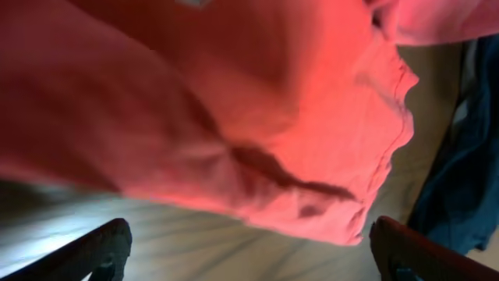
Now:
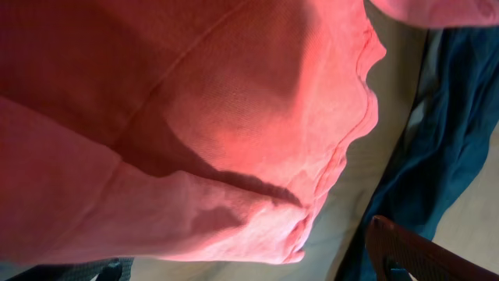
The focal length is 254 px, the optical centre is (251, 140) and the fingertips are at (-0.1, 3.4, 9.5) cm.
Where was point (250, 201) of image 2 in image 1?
[324, 199]
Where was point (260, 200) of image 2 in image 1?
[330, 198]
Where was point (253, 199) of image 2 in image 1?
[326, 198]
